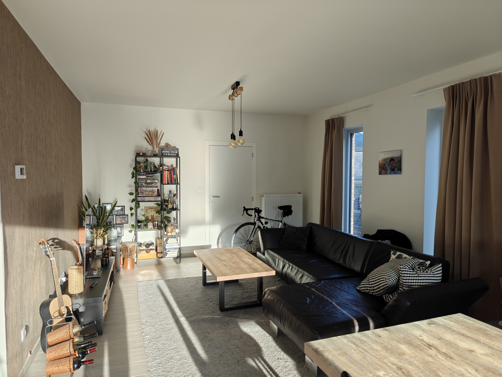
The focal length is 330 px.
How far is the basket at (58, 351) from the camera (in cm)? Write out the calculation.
Endpoints: (46, 355), (72, 346)
Real size: about 20.2 cm
Size in pixels = sqrt((72 - 46)^2 + (355 - 346)^2) = 28 px
Depth = focal length * real size / size in pixels = 330 * 20.2 / 28 = 238.1 cm
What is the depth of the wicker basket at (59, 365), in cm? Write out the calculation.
Endpoints: (45, 367), (72, 364)
Real size: about 19.5 cm
Size in pixels = sqrt((72 - 45)^2 + (367 - 364)^2) = 27 px
Depth = focal length * real size / size in pixels = 330 * 19.5 / 27 = 238.3 cm
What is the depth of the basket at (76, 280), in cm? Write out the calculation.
Endpoints: (75, 266), (75, 293)
Real size: about 26.5 cm
Size in pixels = 293 - 266 = 27 px
Depth = focal length * real size / size in pixels = 330 * 26.5 / 27 = 323.9 cm
